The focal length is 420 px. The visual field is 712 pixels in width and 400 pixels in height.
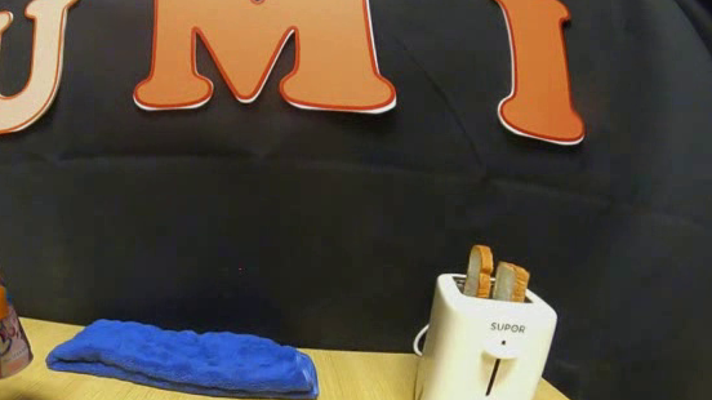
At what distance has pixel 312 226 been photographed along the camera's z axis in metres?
0.578

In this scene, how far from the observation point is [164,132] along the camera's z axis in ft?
1.832

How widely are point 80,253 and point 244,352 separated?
0.330 meters

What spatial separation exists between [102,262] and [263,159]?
32.0 centimetres

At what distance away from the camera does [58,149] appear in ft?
1.777

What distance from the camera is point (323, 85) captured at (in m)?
0.562

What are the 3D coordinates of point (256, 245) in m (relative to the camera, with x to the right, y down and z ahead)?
(-0.143, 0.074, 0.576)

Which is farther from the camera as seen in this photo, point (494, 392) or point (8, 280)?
point (8, 280)

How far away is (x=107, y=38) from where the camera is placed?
1.800 feet

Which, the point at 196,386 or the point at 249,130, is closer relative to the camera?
the point at 196,386

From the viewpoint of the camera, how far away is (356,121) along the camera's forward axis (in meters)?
0.569

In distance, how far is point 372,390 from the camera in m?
0.487

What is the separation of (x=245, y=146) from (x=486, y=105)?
356mm

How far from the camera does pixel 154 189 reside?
0.561 metres

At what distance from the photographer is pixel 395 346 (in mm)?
605

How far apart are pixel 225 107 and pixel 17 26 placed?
0.488 m

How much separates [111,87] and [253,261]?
0.384 m

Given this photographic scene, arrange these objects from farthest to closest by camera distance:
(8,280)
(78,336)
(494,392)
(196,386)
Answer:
(8,280)
(78,336)
(196,386)
(494,392)

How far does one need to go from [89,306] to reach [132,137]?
0.330m

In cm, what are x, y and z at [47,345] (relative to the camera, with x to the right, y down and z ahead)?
(-44.8, 24.1, 44.8)

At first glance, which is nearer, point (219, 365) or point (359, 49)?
point (219, 365)

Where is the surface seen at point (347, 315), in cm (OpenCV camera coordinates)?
(-0.7, 18.9, 59.2)

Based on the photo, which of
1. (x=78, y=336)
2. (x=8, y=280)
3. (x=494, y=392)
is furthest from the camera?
(x=8, y=280)
